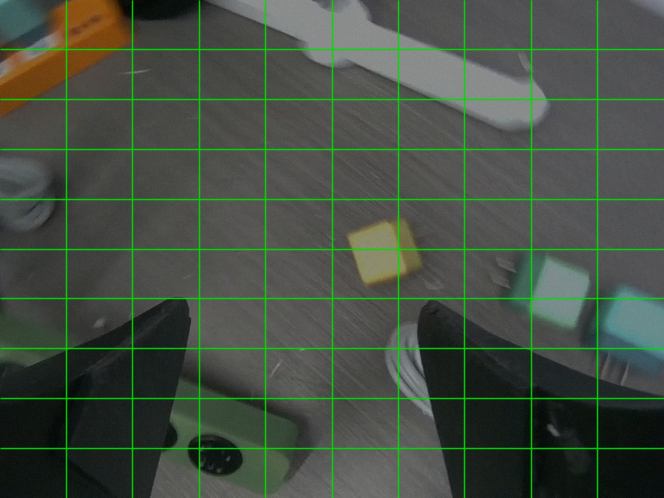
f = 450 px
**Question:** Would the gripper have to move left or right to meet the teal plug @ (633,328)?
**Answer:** Right

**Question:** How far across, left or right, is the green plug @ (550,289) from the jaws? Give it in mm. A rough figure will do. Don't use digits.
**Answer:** Right one hundred sixty-nine millimetres

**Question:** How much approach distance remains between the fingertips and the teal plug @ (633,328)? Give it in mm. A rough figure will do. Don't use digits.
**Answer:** Sixty-eight millimetres

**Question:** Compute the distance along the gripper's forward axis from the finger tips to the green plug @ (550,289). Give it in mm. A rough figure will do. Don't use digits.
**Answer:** Ninety-five millimetres

